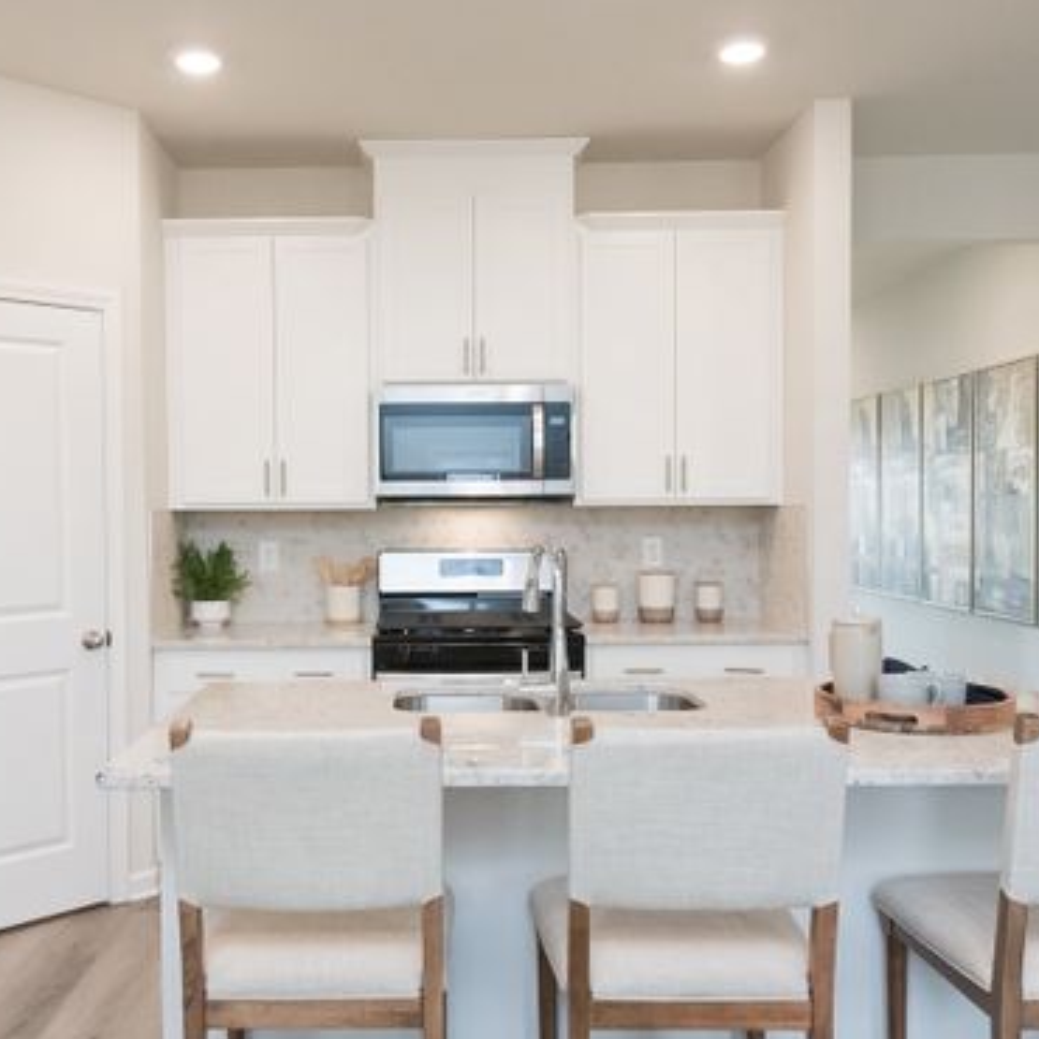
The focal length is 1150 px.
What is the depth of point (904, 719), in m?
2.23
